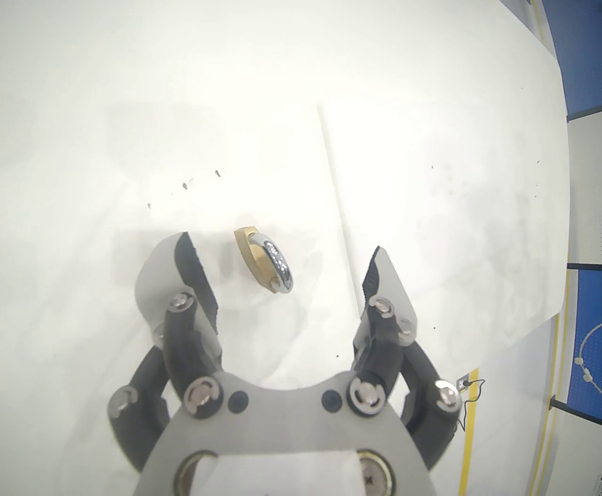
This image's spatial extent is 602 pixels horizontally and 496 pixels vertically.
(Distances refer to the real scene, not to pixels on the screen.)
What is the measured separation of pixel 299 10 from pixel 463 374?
0.460m

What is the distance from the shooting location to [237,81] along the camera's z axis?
0.518 ft

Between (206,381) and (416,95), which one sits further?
(416,95)

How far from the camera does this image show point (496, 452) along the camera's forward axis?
1.617m

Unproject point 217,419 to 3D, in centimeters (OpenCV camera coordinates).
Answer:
(-1.9, 4.3, 5.4)

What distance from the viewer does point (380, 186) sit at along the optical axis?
0.696 ft

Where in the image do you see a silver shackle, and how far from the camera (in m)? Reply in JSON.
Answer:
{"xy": [277, 262], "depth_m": 0.112}

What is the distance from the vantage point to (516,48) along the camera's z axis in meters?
0.338

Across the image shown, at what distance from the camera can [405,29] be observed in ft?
0.729

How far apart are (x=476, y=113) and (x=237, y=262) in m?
0.360

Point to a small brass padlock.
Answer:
[257,256]

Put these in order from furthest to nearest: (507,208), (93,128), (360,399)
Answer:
(507,208) > (93,128) > (360,399)

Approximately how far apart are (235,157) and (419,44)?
251mm

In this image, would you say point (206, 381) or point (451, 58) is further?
point (451, 58)

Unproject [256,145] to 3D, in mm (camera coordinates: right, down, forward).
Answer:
(-27, -76, 166)

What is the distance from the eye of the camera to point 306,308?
0.615ft

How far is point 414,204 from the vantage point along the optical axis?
0.759ft

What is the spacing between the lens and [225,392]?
6.0 centimetres

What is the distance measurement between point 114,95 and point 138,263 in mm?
105
